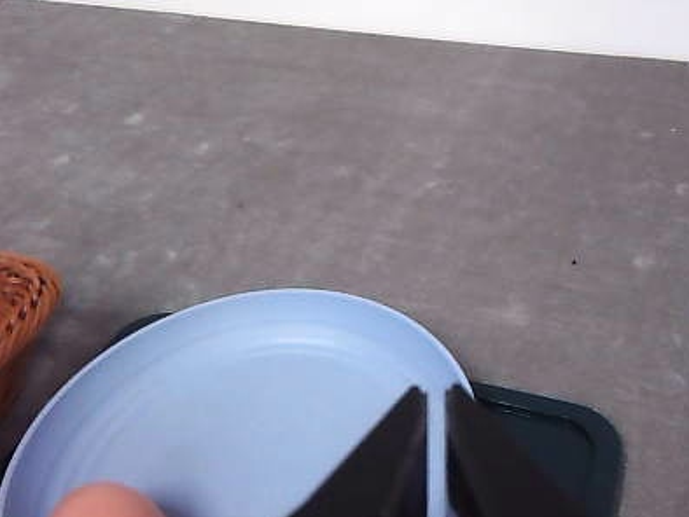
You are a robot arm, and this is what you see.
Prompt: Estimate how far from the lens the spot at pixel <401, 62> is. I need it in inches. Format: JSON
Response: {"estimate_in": 27.7}

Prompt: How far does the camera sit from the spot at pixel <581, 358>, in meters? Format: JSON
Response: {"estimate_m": 0.406}

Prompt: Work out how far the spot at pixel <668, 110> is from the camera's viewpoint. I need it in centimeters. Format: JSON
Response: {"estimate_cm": 59.2}

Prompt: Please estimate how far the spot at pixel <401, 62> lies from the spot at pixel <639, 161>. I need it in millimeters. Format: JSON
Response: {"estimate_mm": 250}

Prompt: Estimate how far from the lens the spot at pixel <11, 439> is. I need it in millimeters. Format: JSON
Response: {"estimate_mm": 413}

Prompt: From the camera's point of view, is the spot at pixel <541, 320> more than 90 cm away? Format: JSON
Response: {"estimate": false}

